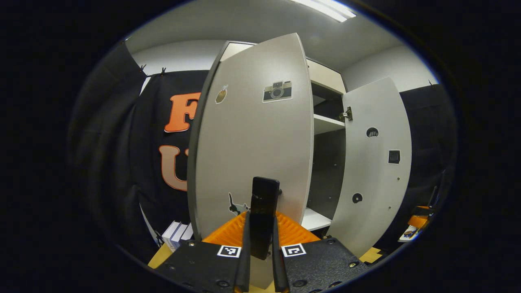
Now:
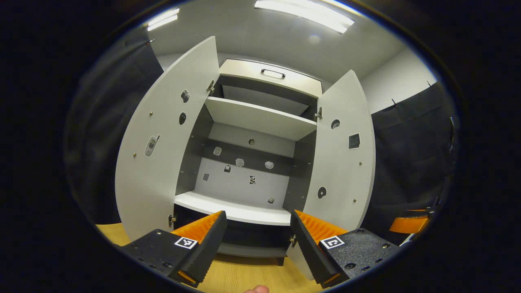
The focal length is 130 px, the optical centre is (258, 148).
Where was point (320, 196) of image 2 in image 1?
[355, 201]
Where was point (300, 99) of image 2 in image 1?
[318, 92]
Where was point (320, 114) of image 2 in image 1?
[348, 115]
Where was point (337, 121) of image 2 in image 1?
[374, 130]
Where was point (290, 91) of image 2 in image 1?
[315, 85]
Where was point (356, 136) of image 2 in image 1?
[397, 152]
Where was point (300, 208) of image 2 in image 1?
[331, 209]
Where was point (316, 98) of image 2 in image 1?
[340, 94]
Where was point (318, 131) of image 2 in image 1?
[348, 133]
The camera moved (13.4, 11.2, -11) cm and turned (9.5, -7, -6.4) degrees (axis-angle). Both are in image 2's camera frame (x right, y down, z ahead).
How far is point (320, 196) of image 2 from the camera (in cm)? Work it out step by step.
In image 1: (355, 201)
Lens distortion: too large to triangulate
Depth by eye ≈ 32.9 cm
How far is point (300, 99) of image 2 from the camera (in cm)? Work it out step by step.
In image 1: (318, 92)
Lens distortion: too large to triangulate
Depth by eye ≈ 53.4 cm
